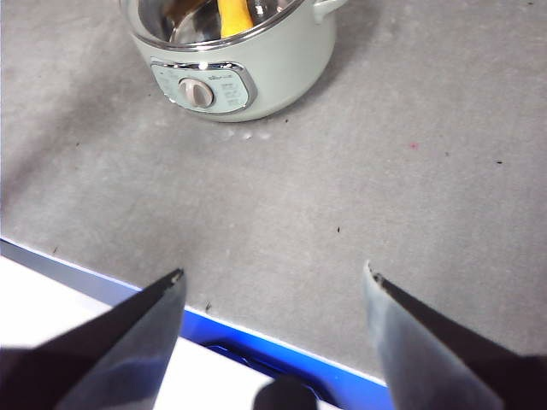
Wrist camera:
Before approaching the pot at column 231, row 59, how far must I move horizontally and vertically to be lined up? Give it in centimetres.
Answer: Left by 5.0 cm, up by 6.7 cm.
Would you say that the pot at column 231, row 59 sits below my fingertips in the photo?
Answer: No.
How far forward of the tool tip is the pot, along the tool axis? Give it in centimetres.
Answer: 31.2 cm.
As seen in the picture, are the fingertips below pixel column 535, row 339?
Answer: No.
